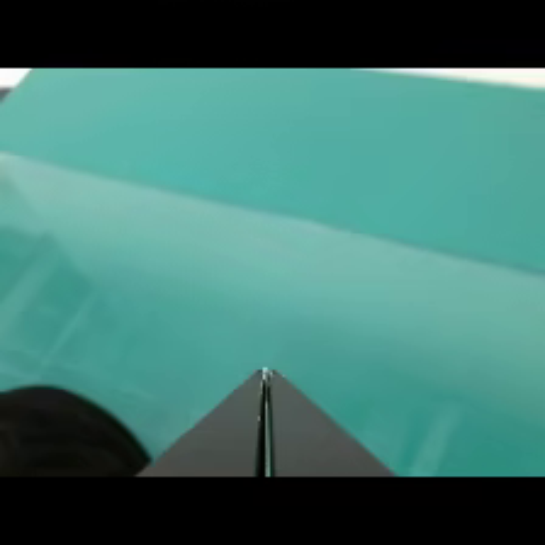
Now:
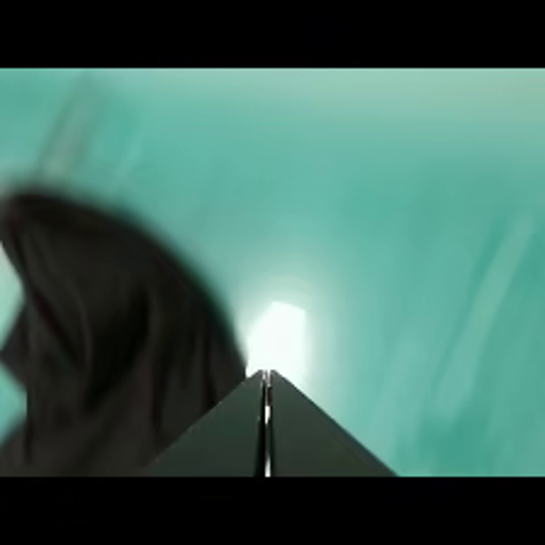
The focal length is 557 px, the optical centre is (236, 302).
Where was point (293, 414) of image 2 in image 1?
on the gripper
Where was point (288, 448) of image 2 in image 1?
on the gripper
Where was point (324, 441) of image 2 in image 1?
on the gripper
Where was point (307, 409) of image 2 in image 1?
on the gripper
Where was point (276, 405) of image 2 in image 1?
on the gripper
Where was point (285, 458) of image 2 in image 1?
on the gripper
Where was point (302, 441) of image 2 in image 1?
on the gripper
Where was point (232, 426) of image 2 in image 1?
on the gripper
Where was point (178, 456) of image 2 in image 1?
on the gripper
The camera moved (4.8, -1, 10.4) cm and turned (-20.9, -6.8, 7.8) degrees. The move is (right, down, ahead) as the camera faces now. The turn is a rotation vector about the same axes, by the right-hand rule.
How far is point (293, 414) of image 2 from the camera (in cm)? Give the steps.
Match in image 1: it moves with the camera, so can't triangulate
Estimated depth ~ 13.0 cm
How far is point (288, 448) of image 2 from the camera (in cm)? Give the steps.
Match in image 1: it moves with the camera, so can't triangulate
Estimated depth ~ 11.4 cm
